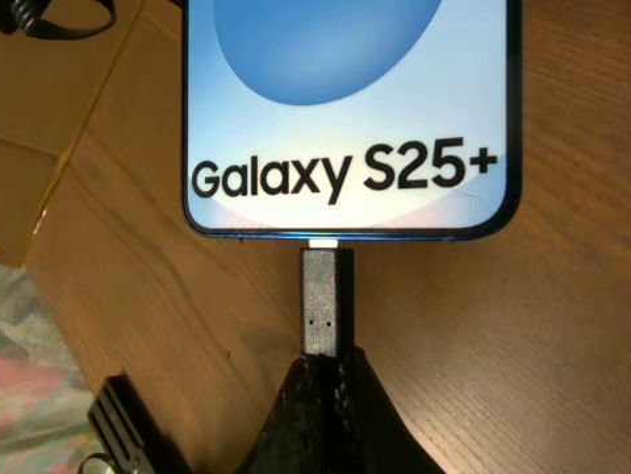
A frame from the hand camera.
Q1. distance camera the spot at pixel (x=296, y=296)
[A] 219 millimetres [B] 398 millimetres [C] 722 millimetres
A1. [B]

Q2. Give me the depth of the spot at pixel (x=103, y=357).
[A] 548 millimetres [B] 5623 millimetres [C] 1191 millimetres [D] 2588 millimetres
A2. [A]

Q3. Need the camera-distance difference: the spot at pixel (x=75, y=82) minus the spot at pixel (x=366, y=265).
[A] 287 millimetres [B] 590 millimetres
A3. [A]

